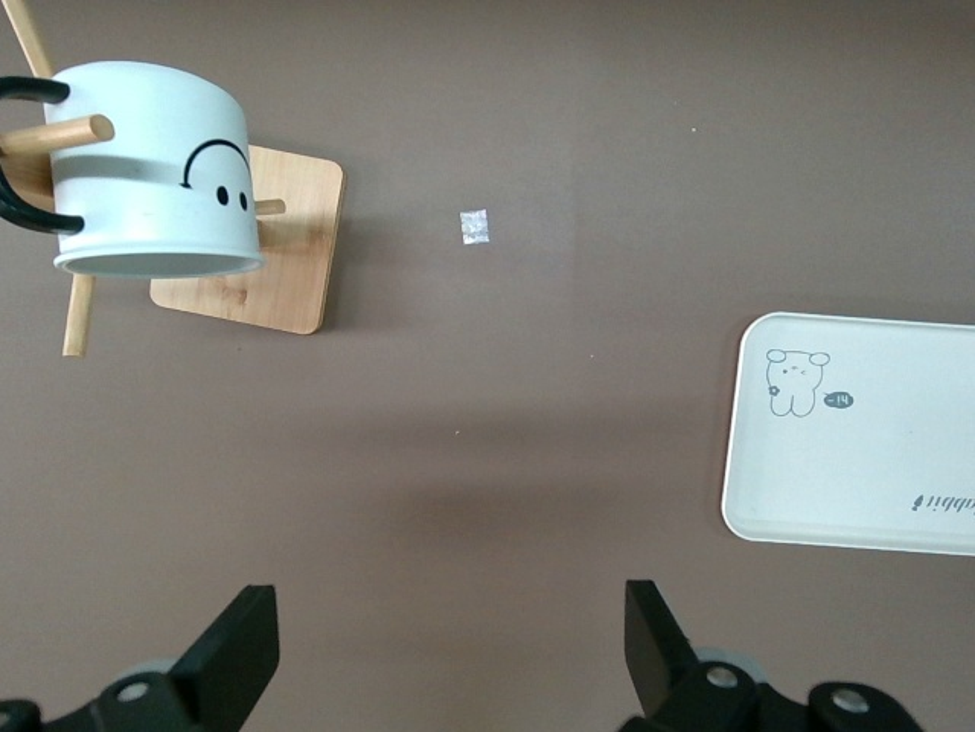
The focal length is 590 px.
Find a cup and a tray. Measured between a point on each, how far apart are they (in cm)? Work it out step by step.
Cup: pixel (154, 202), depth ≈ 26.7 cm
Tray: pixel (850, 446), depth ≈ 56.3 cm
Gap across the image ≈ 52.0 cm
Depth gap = 56.3 − 26.7 = 29.6 cm
Total distance = √(gap across the image² + depth gap²) = √(52.0² + 29.6²) = 59.8 cm
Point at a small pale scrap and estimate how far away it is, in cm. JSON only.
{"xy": [473, 220], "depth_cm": 54.8}
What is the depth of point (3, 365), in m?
0.57
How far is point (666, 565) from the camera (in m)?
0.58
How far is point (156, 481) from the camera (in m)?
0.58
